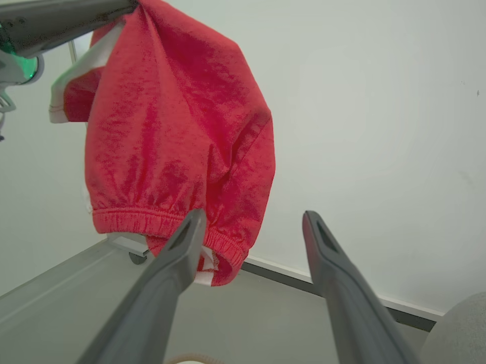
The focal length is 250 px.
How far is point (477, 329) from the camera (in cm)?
32.6
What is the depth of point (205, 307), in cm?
75.7
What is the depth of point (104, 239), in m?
0.87
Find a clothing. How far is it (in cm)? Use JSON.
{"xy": [159, 86], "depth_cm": 16.3}
